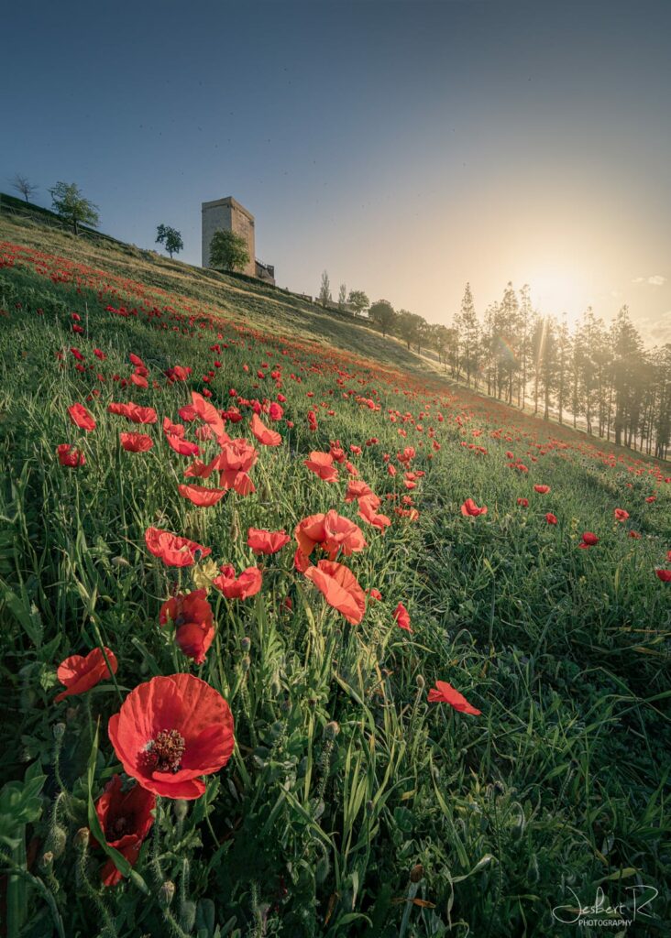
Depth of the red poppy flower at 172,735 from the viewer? approximately 280 mm
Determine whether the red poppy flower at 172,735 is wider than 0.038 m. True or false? true
